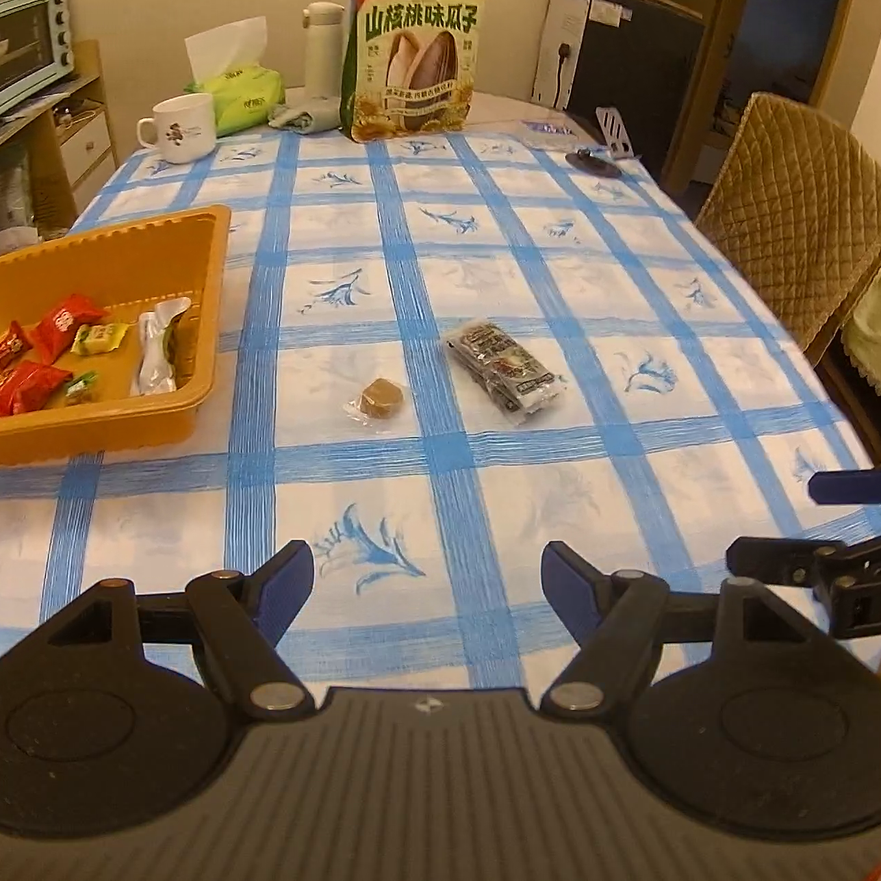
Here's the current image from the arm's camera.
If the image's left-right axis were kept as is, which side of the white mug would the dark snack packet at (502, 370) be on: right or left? right
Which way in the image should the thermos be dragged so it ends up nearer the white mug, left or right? left
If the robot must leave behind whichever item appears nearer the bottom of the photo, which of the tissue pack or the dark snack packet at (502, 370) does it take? the tissue pack
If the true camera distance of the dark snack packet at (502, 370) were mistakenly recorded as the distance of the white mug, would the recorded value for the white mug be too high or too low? too low
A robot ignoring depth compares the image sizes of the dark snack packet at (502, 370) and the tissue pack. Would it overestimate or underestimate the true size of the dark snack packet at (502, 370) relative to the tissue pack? overestimate
